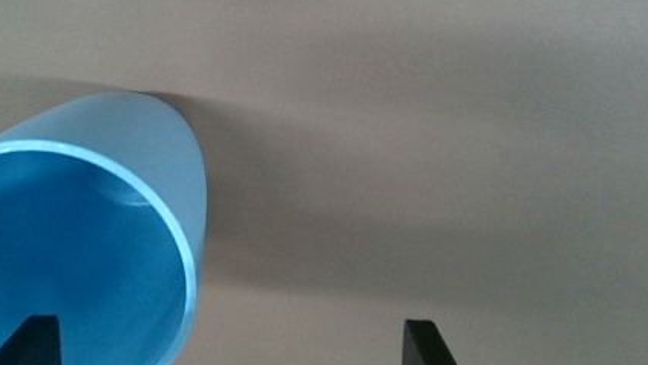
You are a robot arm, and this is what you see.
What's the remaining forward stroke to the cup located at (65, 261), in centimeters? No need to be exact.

~5 cm

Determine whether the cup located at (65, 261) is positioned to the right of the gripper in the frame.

no

